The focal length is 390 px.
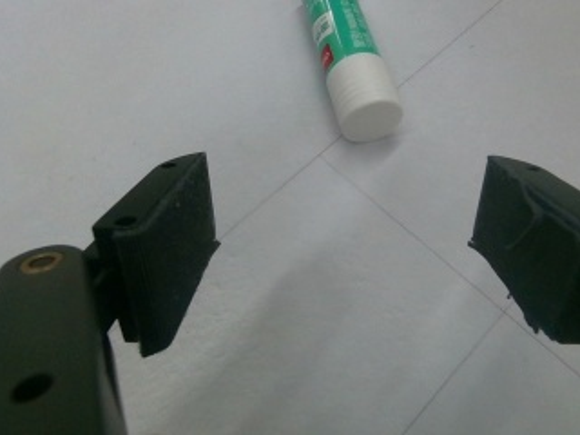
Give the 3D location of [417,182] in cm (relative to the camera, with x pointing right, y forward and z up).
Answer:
(5.2, 15.5, 1.4)

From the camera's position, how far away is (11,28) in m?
0.22

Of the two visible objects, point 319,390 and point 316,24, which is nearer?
point 319,390

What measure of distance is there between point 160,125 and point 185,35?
0.06m

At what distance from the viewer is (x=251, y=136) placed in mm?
174

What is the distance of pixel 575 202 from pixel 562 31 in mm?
152

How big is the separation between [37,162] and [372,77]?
0.15m

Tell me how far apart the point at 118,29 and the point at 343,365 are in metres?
0.20

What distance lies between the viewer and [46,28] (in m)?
0.22

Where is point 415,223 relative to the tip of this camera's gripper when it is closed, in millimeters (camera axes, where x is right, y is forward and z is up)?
(36, 41, -7)

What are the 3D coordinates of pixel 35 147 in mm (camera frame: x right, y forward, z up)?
(-114, 184, 31)

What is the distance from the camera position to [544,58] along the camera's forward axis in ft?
0.57

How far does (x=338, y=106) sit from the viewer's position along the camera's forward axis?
0.507 ft

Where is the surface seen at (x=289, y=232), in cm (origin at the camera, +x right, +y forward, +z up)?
(0.0, 15.3, -0.6)

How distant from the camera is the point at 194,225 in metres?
0.10

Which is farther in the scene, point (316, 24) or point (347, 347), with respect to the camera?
point (316, 24)

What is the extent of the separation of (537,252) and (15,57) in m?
0.25

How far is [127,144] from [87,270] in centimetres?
11.8

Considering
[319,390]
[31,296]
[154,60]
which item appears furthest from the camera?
[154,60]

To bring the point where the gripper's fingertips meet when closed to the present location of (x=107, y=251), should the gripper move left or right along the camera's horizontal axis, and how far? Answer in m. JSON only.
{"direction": "left", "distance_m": 0.047}

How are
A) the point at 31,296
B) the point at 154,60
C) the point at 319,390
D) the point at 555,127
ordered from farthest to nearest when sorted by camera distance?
the point at 154,60
the point at 555,127
the point at 319,390
the point at 31,296

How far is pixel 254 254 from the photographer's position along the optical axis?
0.15m

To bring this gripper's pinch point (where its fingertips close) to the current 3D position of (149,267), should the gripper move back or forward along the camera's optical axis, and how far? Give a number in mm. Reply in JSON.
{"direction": "back", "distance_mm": 31}

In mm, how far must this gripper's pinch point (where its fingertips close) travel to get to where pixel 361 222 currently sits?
47

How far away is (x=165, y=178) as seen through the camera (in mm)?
94

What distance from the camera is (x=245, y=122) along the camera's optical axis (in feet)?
0.58

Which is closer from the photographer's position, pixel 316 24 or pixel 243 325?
pixel 243 325
